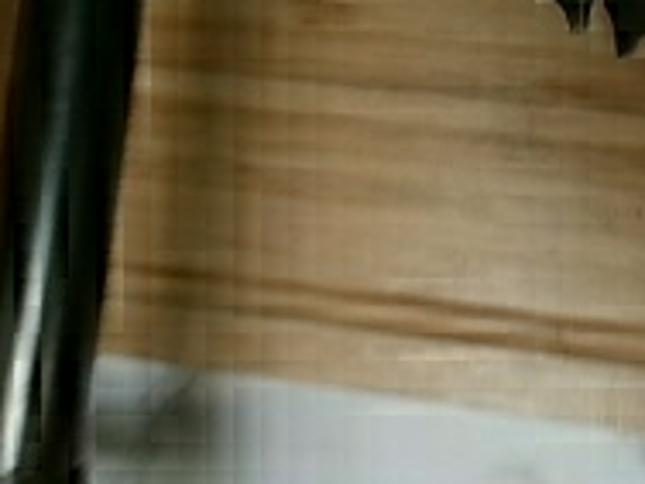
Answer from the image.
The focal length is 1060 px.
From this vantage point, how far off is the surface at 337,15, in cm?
Approximately 27.3 cm

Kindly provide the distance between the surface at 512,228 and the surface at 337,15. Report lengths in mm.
Approximately 72 mm

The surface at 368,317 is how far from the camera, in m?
Approximately 0.267 m

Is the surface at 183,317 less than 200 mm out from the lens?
No

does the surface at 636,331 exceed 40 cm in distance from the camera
No

